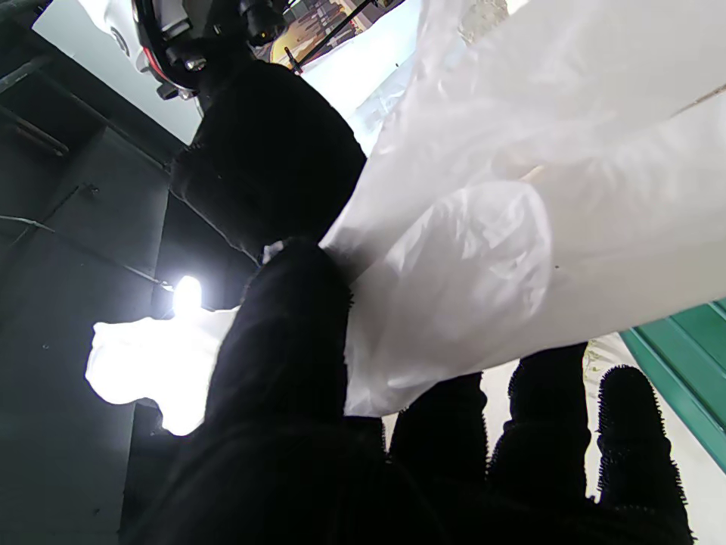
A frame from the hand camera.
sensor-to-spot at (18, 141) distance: 12.2 ft
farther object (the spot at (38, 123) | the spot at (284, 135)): the spot at (38, 123)
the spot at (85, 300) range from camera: 10.2 ft
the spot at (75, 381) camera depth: 8.9 ft
